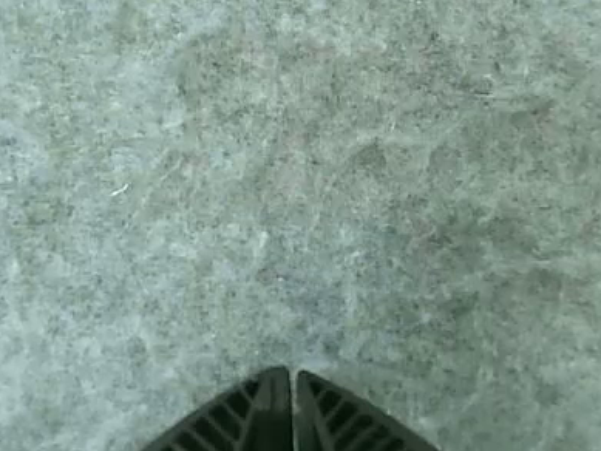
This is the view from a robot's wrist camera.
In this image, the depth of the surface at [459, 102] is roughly 17.6 cm.
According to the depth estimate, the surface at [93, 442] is 14.5 cm from the camera.
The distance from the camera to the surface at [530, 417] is 15.2 cm.
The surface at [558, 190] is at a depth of 17.0 cm.
